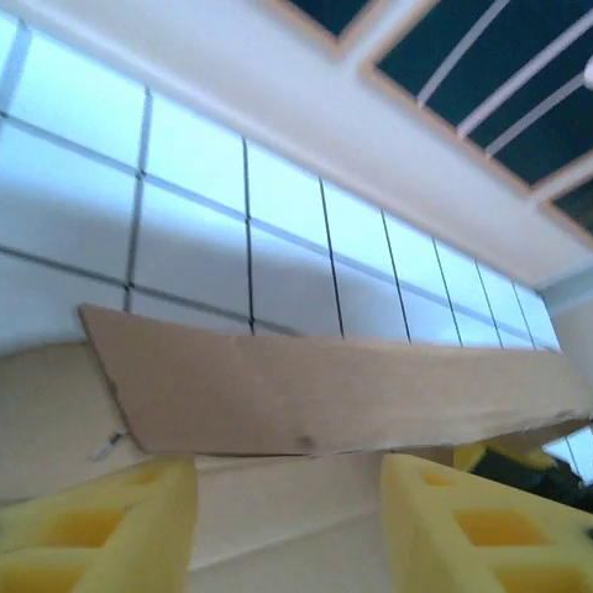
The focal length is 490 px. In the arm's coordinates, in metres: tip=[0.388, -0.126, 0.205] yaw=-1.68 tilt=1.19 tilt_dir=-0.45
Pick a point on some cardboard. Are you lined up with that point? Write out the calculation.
Cardboard: pixel (193, 389)
Where the gripper would land if it went straight down: (13, 567)
Error right in the image ≈ -0.014 m (as if seen from straight overhead; perspective puts the point's pixel right of the landing spot)
Error up in the image ≈ 0.021 m
Image right, in the arm's axes = (cos(yaw), sin(yaw)) = (cos(-1.68), sin(-1.68)) = (-0.109, -0.994)
Image up, in the arm's axes = (-sin(yaw), cos(yaw)) = (0.994, -0.109)
Move = error right * image right + error up * image up = -0.014 * (-0.109, -0.994) + 0.021 * (0.994, -0.109) = (0.022, 0.012) m
Target = tip + move = (0.388, -0.126) + (0.022, 0.012) = (0.410, -0.114) m
Length of the move = sqrt(0.022^2 + 0.012^2) = 0.025 m
Lined up (within 0.02 m)? 0.025 >= 0.02, so no
